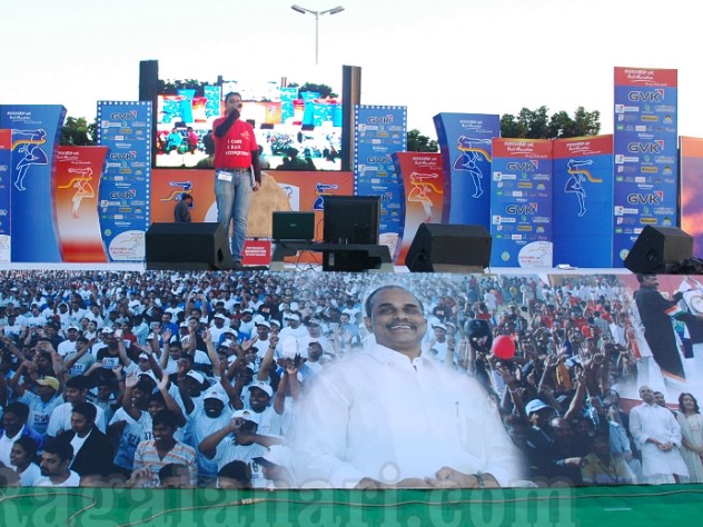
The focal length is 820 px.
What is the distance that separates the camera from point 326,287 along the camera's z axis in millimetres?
3847

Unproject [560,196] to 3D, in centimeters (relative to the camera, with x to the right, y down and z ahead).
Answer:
(388, -126, 1585)

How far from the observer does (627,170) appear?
15.1 m

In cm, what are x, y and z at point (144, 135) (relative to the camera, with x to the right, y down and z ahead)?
(-387, -240, 1501)

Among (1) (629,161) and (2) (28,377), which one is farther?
(1) (629,161)

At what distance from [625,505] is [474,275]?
121 cm

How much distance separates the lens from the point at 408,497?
3.38 meters

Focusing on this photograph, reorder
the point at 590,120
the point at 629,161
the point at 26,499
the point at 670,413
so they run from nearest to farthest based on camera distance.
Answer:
1. the point at 26,499
2. the point at 670,413
3. the point at 629,161
4. the point at 590,120

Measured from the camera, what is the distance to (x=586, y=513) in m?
3.30

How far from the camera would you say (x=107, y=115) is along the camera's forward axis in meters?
14.9

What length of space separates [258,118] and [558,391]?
12.6 m

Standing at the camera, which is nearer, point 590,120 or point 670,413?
point 670,413

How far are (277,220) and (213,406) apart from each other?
16.4 feet

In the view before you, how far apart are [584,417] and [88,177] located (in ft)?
41.9

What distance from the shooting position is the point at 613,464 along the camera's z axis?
143 inches

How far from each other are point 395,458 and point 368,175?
1285 cm

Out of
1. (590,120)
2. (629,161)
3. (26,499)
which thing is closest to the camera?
(26,499)

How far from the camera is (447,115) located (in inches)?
616

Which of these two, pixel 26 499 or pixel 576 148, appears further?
pixel 576 148

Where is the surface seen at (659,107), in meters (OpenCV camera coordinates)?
(5.36, -2.74, 15.04)

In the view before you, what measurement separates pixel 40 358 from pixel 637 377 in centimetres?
268

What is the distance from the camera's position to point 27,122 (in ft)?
46.8

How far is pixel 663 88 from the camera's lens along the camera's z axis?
49.1 feet
